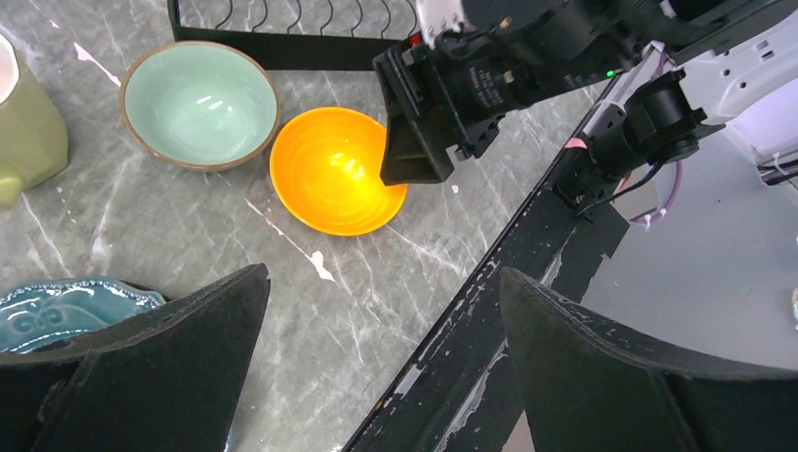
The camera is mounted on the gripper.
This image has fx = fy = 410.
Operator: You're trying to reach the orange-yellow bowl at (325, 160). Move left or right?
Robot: Pretty sure it's left.
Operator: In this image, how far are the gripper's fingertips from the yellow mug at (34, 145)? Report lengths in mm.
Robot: Estimated at 294 mm.
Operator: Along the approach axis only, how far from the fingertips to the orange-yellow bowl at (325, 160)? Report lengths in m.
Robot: That'd be 0.214 m.
